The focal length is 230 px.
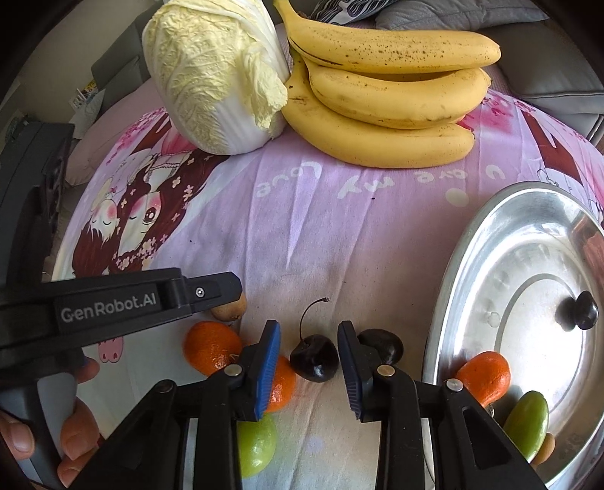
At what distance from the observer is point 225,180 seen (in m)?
0.200

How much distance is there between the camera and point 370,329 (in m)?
0.125

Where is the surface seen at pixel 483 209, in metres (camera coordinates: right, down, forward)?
(0.104, -0.033, 0.104)

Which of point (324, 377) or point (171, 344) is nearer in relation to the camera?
point (324, 377)

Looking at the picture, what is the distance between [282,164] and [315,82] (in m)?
0.077

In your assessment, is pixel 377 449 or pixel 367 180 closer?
pixel 377 449

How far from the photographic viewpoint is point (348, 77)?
122 mm

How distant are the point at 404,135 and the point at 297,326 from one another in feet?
0.521

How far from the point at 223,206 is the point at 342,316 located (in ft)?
0.445

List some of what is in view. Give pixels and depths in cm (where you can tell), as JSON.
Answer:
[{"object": "green fruit", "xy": [527, 424]}, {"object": "small brown fruit", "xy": [542, 448]}, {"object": "mandarin", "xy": [484, 380], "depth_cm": 8.1}, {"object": "napa cabbage", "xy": [214, 71]}, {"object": "dark cherry", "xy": [313, 357], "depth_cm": 11.7}, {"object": "shiny metal lid", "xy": [529, 312]}]

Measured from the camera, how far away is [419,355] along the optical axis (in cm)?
11.8

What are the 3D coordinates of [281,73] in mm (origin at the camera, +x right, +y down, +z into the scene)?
(-20, -153, 136)

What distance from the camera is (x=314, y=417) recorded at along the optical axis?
121 millimetres

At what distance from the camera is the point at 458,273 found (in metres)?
0.100

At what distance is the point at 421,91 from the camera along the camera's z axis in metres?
0.112

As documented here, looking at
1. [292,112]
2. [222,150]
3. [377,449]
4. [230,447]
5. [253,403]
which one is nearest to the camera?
[230,447]

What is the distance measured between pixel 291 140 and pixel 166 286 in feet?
0.585

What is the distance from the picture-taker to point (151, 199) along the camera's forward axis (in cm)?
22.5
